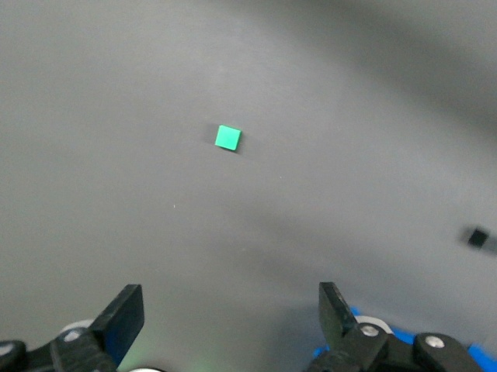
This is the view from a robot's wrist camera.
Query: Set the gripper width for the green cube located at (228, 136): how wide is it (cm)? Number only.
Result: 3.9
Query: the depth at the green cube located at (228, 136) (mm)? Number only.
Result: 542
